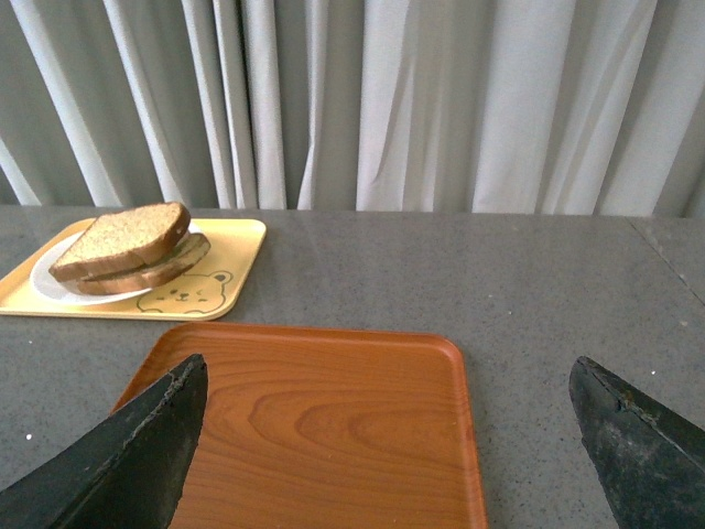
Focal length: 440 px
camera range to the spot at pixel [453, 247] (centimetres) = 61.6
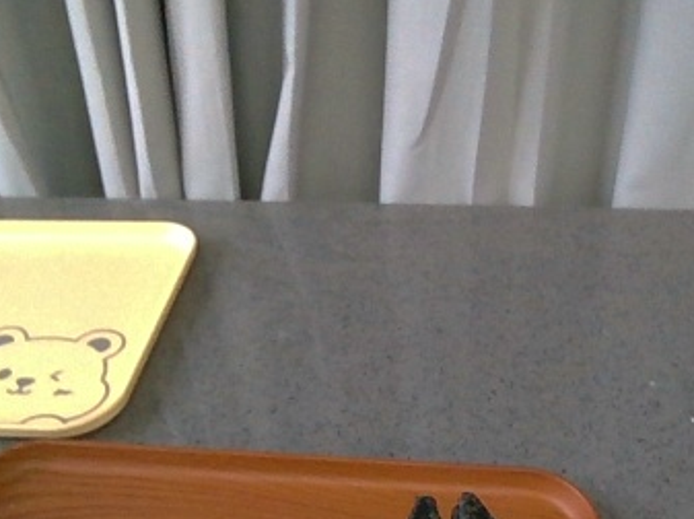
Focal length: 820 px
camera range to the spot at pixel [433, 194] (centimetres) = 64.9
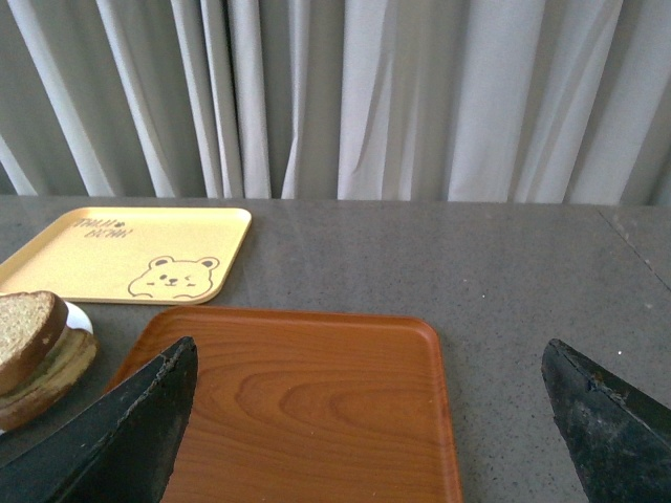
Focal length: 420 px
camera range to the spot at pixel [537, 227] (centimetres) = 62.8
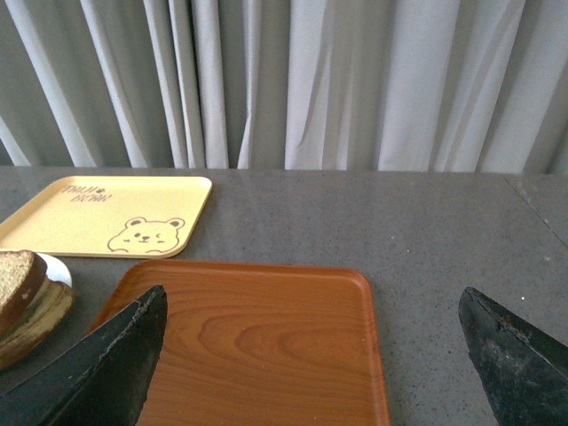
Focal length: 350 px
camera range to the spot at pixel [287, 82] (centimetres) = 63.1
